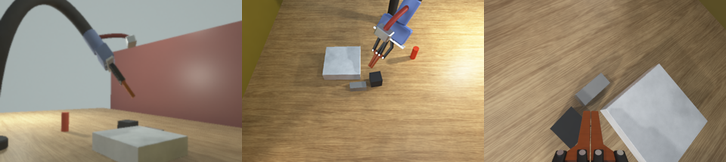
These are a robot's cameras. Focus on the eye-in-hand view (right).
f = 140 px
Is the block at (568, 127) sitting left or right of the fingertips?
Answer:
left
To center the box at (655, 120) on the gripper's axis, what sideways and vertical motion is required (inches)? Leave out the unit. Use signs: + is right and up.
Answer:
+4.4, -2.5
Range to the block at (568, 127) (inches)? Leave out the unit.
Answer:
8.2
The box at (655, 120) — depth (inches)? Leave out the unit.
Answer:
9.6
